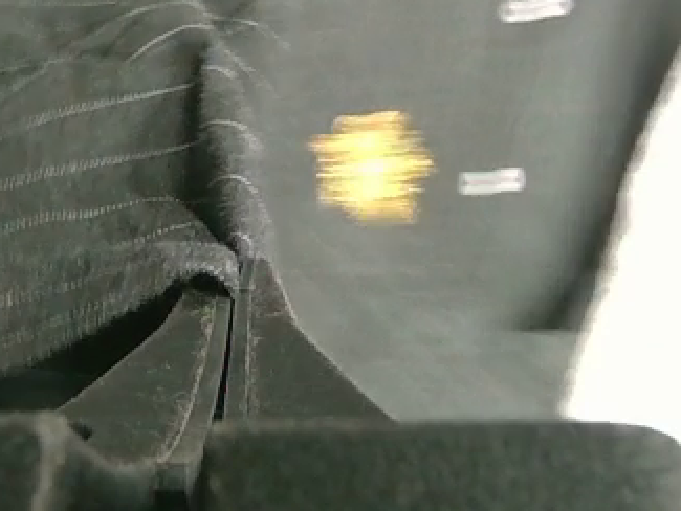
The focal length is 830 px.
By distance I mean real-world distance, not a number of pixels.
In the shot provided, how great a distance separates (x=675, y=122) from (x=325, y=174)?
0.33 metres

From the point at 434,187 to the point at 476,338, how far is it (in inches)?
3.06

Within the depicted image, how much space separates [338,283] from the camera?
291 mm

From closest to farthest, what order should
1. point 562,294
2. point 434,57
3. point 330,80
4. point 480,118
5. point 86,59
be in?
point 86,59, point 330,80, point 434,57, point 480,118, point 562,294

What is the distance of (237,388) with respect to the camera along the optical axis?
0.296 ft

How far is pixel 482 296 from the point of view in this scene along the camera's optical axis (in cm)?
36.8

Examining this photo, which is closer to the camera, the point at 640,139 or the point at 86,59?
the point at 86,59

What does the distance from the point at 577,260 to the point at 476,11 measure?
15.9cm

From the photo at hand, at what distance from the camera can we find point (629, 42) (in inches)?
17.81

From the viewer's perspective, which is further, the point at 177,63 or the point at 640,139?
the point at 640,139

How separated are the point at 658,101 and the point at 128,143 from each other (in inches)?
15.20

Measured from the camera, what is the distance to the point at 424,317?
0.34 m

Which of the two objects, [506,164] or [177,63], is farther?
[506,164]

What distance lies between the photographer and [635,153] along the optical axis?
476mm

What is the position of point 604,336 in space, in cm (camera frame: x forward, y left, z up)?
(47.5, -14.5, -4.4)

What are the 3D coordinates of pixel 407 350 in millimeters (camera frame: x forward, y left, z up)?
(330, -26, -37)

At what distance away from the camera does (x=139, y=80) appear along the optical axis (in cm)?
20.5

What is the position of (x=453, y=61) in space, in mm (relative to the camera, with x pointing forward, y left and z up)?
(327, -45, 77)

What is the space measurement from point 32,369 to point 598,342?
0.36 meters

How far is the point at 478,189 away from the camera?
1.158ft

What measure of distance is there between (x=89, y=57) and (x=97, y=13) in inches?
0.51

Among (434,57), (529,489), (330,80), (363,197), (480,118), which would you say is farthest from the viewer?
(480,118)

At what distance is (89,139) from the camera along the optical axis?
0.20 metres
